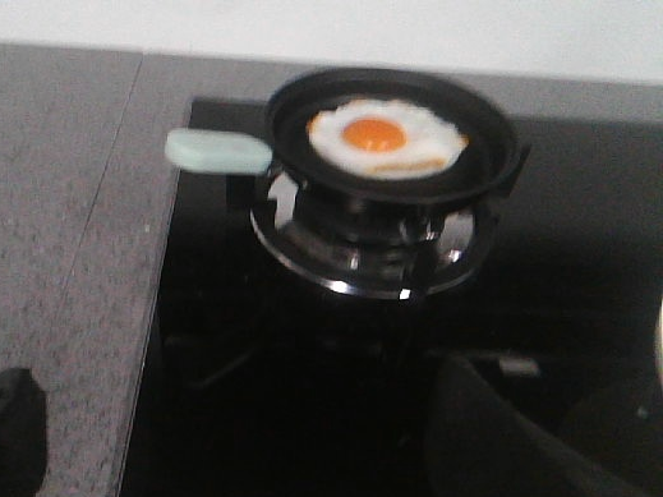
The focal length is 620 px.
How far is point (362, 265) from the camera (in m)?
0.415
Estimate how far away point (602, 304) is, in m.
0.415
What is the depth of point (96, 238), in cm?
44.5
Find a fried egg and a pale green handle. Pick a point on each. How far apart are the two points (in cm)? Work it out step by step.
Fried egg: pixel (374, 139), depth ≈ 40.9 cm
Pale green handle: pixel (207, 152), depth ≈ 33.0 cm
Gap across the image ≈ 10.6 cm
Depth gap = 40.9 − 33.0 = 7.9 cm
Total distance = √(gap across the image² + depth gap²) = √(10.6² + 7.9²) = 13.2 cm
